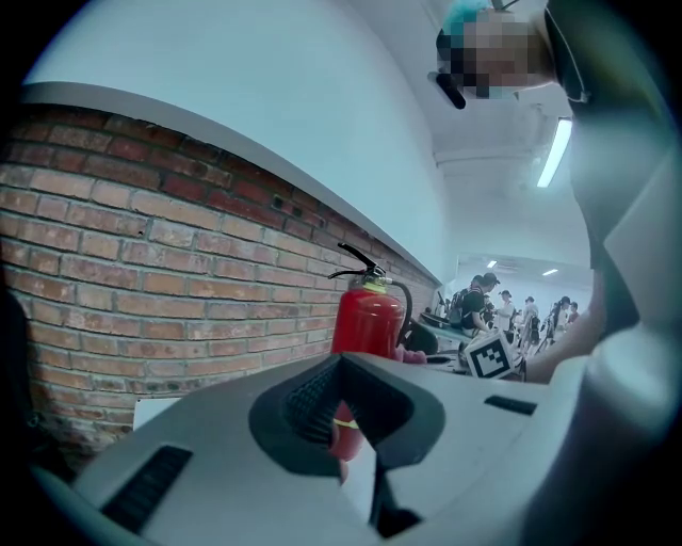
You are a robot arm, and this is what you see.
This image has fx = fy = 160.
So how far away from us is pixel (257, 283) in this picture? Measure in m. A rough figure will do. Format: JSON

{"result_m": 0.46}

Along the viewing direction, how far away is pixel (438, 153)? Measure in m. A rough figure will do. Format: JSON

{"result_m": 1.56}

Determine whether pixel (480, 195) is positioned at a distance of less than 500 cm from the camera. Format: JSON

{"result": true}

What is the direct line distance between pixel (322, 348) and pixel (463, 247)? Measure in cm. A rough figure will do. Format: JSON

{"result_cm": 363}

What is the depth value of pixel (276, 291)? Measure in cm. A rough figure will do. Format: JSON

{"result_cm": 52}

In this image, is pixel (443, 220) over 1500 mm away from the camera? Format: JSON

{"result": true}

